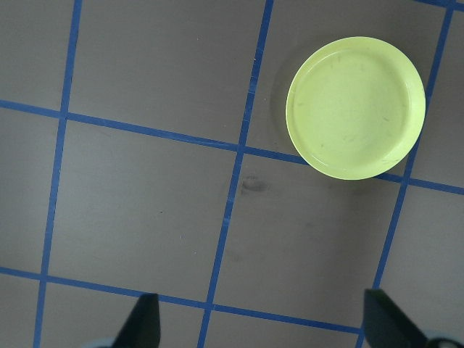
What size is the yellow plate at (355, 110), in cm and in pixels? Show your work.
Physical size ≈ 18.6 cm
Edges: (355, 37), (355, 179)
Apparent size = 179 - 37 = 142 px
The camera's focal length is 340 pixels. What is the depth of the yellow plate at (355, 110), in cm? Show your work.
Depth = focal length × physical size / apparent size = 340 × 18.6 / 142 = 44.5 cm
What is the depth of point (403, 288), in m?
0.501
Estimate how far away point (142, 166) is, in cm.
46.5
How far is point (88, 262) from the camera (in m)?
0.486
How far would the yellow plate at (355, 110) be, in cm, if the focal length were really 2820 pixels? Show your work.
Depth = focal length × physical size / apparent size = 2820 × 18.6 / 142 = 369.4 cm
